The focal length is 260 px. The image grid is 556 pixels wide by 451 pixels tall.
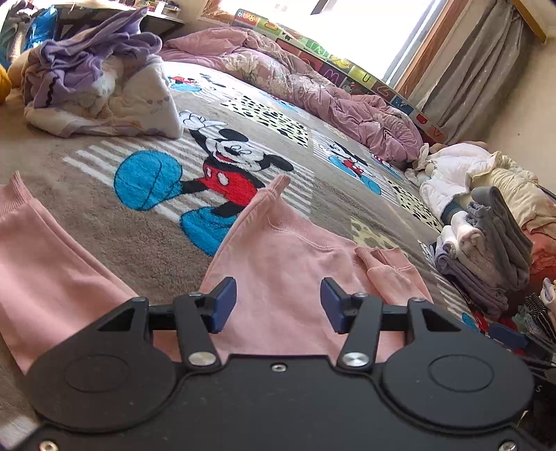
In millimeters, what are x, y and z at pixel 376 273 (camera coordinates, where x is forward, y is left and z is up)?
(308, -122, -64)

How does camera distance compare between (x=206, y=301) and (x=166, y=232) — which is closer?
(x=206, y=301)

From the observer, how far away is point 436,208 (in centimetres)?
93.5

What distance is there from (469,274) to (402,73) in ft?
5.465

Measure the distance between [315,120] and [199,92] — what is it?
0.647m

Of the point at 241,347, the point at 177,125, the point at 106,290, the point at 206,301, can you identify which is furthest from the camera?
the point at 177,125

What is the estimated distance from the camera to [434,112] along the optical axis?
1509 mm

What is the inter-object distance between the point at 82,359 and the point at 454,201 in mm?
1140

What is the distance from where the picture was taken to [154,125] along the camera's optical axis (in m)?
0.332

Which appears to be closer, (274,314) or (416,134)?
(274,314)

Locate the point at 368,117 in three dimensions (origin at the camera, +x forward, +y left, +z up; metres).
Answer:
(1.421, -0.545, 0.643)

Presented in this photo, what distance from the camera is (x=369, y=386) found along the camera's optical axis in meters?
0.049

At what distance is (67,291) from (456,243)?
2.206 ft

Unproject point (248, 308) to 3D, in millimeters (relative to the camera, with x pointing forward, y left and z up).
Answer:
(202, 25, -70)

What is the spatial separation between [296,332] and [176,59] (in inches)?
59.60

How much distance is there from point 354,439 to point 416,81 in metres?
2.029

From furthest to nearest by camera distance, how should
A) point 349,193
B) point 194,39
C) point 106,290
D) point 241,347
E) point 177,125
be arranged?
point 194,39
point 349,193
point 177,125
point 241,347
point 106,290

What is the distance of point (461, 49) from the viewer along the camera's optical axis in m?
1.181

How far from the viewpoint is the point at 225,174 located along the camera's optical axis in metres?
0.354

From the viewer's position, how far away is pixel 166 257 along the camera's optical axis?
0.201 meters

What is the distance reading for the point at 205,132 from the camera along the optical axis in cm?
44.6

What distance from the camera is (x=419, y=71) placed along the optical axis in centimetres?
141.8

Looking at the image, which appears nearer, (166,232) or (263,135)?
(166,232)
